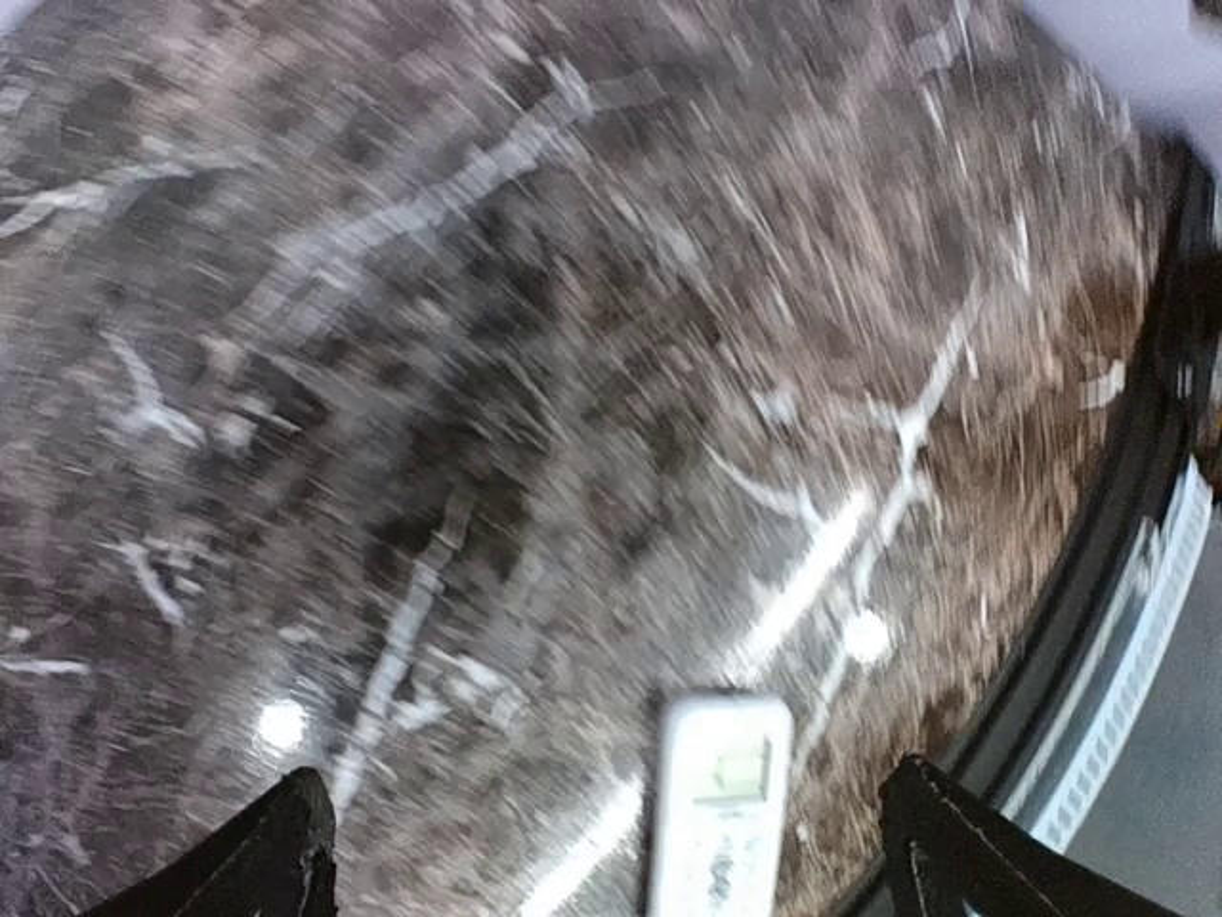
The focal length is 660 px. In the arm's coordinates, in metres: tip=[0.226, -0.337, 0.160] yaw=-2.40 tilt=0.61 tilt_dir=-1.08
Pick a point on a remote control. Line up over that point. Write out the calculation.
Remote control: at (720, 803)
Where the gripper would land: (541, 672)
Gap right in the image ≈ 0.063 m
Gap up in the image ≈ -0.051 m
Image right, in the arm's axes = (cos(yaw), sin(yaw)) = (cos(-2.40), sin(-2.40)) = (-0.737, -0.675)
Image up, in the arm's axes = (-sin(yaw), cos(yaw)) = (0.675, -0.737)
Move = gap right × image right + gap up × image up = 0.063 × (-0.737, -0.675) + (-0.051) × (0.675, -0.737) = (-0.081, -0.005) m
New position = tip + move = (0.226, -0.337) + (-0.081, -0.005) = (0.145, -0.342) m
Length of the move = √((-0.081)² + (-0.005)²) = 0.081 m
Lined up to begin with (within 0.02 m)? 0.081 ≥ 0.02, so no
